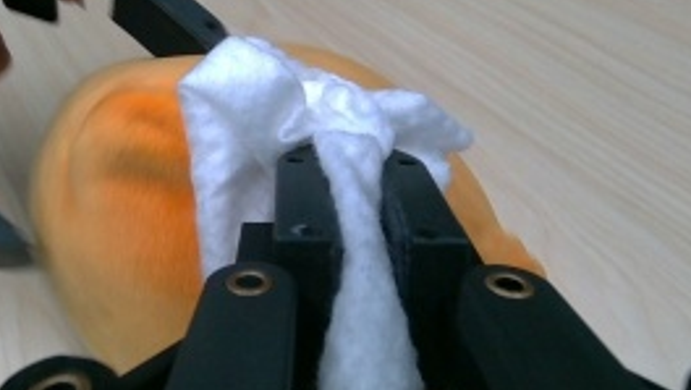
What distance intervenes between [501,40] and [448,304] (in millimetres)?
267

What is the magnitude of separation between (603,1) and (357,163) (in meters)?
0.30

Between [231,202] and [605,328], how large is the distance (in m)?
0.16

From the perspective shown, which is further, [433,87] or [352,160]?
[433,87]

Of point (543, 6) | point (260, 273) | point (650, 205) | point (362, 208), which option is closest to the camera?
point (260, 273)

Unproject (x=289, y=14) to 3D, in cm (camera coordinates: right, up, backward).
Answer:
(-3.5, 11.1, -34.1)

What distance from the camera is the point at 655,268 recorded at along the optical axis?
0.22m

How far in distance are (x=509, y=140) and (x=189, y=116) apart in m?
0.19

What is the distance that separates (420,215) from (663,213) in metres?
0.19

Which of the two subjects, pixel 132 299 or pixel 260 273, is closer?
pixel 260 273

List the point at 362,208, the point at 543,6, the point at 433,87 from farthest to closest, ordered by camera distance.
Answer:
the point at 543,6 > the point at 433,87 > the point at 362,208

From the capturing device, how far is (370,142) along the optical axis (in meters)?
0.10

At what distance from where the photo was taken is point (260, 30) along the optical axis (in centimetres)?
33.2

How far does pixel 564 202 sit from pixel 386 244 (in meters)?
0.17

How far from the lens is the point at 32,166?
26.6cm

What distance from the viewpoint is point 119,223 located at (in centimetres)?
10.9

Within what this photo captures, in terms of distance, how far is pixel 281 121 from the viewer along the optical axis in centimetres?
10.8

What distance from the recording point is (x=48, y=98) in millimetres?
299

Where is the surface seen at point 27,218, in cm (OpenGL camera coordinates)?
(-14.4, -1.1, -24.5)

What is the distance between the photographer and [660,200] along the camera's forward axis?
24.2 centimetres

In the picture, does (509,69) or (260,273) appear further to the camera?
(509,69)

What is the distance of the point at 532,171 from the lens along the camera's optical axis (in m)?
0.25

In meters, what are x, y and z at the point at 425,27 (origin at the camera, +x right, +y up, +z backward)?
(0.045, 0.096, -0.325)
